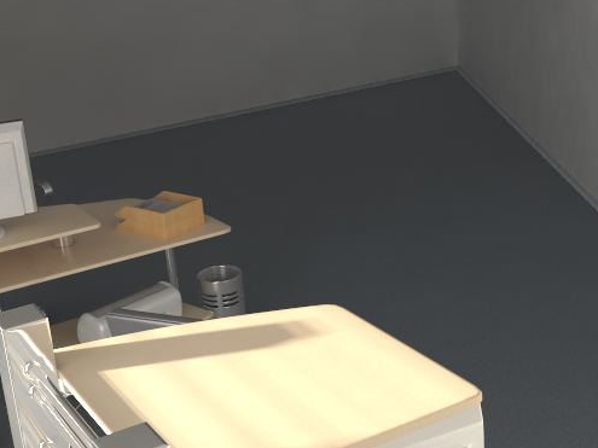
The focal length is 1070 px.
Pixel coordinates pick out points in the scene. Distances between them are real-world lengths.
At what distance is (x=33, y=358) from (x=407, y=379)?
58cm

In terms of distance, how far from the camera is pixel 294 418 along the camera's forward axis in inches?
58.8

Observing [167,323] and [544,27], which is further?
[544,27]

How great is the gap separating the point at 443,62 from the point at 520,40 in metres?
2.51

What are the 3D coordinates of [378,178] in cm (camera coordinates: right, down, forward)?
(56, -32, 743)

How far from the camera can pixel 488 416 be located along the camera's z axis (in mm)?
4306

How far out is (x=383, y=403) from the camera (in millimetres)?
1510

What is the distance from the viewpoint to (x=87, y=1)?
8.62 meters

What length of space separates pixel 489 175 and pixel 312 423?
19.6 ft

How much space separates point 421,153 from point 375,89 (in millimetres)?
2259

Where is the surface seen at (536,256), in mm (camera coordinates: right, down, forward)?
(1308, 179, 5853)

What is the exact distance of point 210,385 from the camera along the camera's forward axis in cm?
160

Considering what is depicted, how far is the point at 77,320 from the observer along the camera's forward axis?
4842 mm

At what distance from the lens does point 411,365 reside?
161 cm

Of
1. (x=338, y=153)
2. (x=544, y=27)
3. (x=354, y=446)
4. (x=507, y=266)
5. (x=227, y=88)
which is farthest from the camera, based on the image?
(x=227, y=88)

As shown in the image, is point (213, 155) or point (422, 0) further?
point (422, 0)

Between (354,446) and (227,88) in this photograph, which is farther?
(227,88)

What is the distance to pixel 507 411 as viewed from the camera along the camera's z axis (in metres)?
4.33

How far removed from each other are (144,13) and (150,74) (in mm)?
505

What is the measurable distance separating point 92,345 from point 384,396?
0.52 metres

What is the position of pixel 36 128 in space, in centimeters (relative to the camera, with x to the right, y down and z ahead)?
(-211, -77, 868)

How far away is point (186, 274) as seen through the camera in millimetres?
6016

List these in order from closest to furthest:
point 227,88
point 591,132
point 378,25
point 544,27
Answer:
point 591,132, point 544,27, point 227,88, point 378,25
